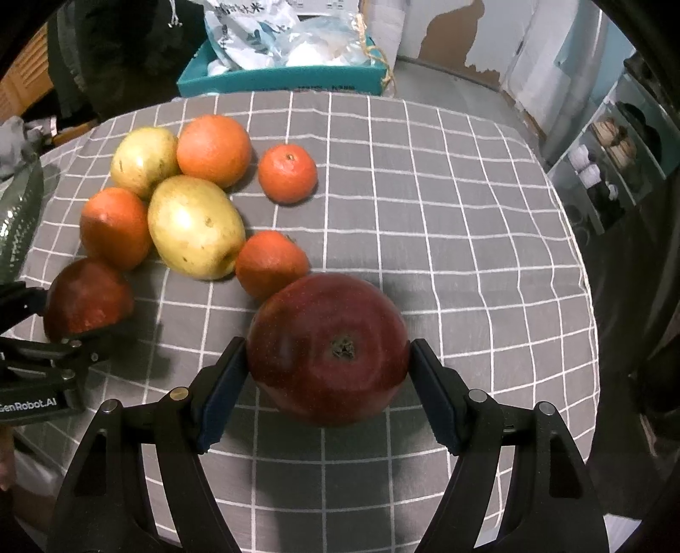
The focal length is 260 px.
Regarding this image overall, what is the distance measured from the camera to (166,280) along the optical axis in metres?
0.173

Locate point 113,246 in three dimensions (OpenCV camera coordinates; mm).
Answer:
(-146, -19, 132)

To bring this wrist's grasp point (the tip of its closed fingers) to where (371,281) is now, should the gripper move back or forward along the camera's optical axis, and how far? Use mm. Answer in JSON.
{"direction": "forward", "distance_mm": 54}

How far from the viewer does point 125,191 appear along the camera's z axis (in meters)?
0.139

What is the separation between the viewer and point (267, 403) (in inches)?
5.68

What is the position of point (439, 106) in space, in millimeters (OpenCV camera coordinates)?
(486, -744, 903)

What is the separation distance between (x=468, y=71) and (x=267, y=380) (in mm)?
1785

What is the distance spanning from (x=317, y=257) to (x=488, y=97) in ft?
5.255

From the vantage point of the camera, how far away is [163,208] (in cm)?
12.8

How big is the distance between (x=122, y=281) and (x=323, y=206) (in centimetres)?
15.8

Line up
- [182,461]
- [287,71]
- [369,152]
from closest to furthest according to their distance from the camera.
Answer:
[182,461] < [369,152] < [287,71]

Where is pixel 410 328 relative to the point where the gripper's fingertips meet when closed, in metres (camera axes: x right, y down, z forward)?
(0.054, -0.001, 0.041)

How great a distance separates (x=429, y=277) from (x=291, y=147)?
140 mm

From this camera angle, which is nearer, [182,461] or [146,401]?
[182,461]

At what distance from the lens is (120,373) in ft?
0.451

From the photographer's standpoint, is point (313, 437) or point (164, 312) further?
point (164, 312)

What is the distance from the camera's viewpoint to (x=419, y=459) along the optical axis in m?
0.129

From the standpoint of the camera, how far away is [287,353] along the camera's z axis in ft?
0.287

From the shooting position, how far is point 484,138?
22.9 centimetres

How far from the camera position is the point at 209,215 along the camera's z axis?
5.35 inches

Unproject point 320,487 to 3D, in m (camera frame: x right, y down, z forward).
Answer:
(-0.005, 0.124, 0.117)

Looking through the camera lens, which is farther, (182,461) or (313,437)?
(313,437)

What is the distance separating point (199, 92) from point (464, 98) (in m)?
1.264

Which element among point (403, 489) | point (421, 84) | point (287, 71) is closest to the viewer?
point (403, 489)

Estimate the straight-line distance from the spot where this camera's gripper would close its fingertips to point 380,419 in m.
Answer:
0.063

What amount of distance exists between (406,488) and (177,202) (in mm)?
221

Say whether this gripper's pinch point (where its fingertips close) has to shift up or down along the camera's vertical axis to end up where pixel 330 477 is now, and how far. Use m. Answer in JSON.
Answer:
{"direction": "down", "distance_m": 0.083}
